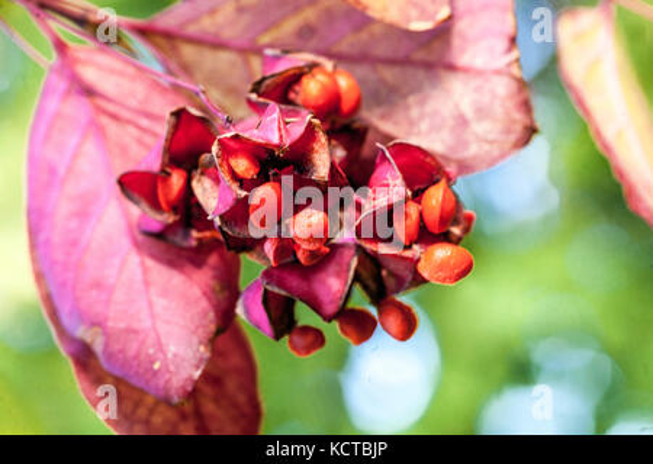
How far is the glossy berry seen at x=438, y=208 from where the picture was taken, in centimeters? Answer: It's 15 cm away.
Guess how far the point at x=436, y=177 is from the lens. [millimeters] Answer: Estimated at 153 mm.
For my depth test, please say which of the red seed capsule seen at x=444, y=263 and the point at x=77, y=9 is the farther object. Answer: I'd go with the point at x=77, y=9.
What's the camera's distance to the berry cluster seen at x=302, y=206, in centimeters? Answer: 14 cm, roughly.
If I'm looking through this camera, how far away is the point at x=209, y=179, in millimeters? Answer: Estimated at 152 mm.
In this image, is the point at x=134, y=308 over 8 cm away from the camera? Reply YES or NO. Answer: YES
